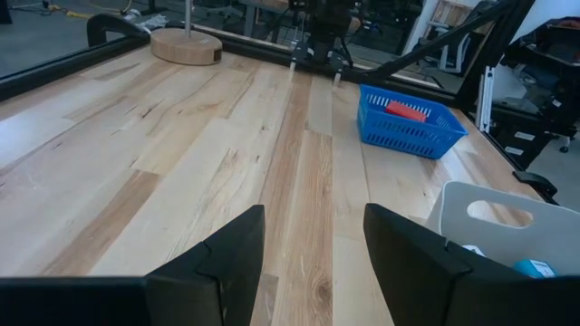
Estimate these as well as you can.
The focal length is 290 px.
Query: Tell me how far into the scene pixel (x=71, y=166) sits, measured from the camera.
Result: ~28.6 centimeters.
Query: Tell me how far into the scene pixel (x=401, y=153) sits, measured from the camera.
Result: ~45.5 centimeters.
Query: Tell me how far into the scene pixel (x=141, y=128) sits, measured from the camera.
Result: ~36.6 centimeters.
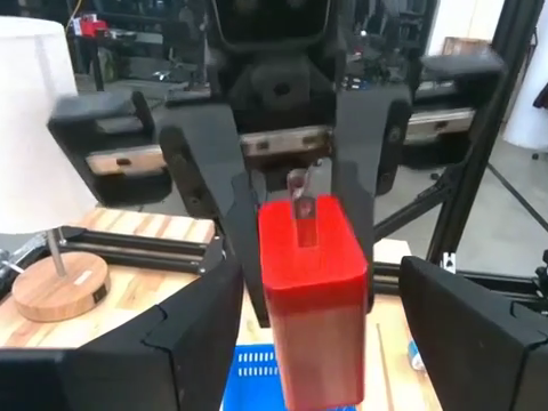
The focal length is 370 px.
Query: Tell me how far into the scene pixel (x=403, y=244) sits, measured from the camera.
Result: ~82.1 centimeters.
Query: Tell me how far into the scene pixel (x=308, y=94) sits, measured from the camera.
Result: ~15.5 centimeters.
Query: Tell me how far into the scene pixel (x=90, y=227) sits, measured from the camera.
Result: ~81.1 centimeters.
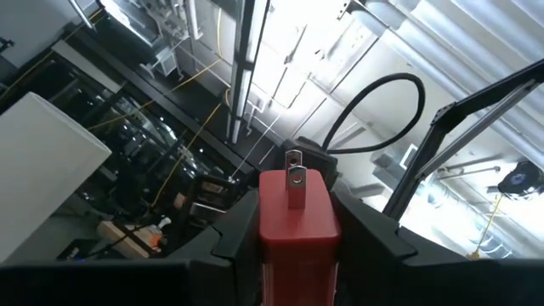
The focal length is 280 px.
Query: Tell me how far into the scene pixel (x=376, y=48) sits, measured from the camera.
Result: ~259.6 centimeters.
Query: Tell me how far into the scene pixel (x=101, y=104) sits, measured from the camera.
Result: ~459.1 centimeters.
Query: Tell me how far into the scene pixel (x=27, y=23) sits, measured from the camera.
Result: ~386.8 centimeters.
